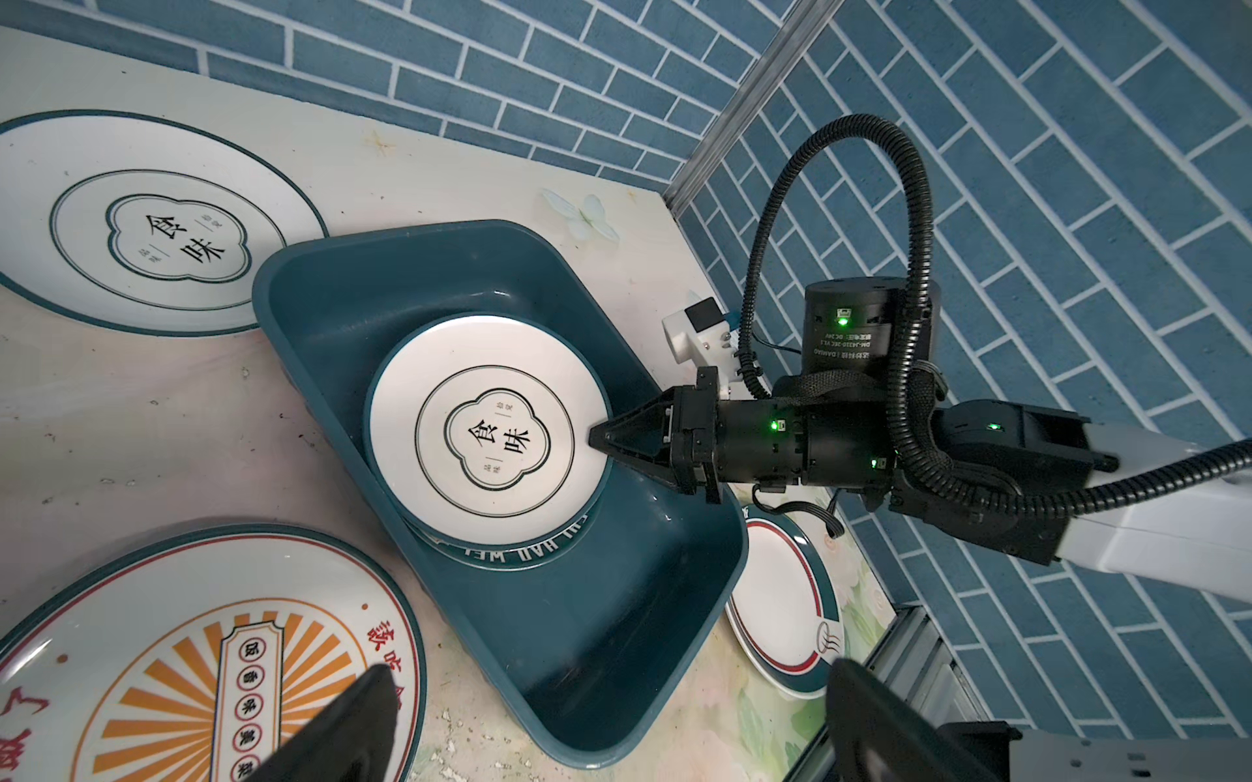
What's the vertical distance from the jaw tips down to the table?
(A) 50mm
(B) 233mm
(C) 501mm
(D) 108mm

(B) 233mm

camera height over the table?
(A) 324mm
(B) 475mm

(A) 324mm

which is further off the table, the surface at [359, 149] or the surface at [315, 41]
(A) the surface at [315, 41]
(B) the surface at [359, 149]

(A) the surface at [315, 41]

